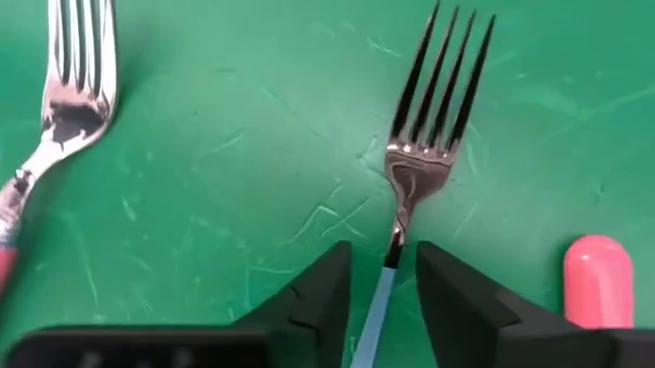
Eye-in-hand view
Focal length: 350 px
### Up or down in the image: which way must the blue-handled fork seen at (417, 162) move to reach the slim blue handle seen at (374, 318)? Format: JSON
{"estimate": "down"}

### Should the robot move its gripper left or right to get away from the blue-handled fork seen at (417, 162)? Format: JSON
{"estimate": "left"}

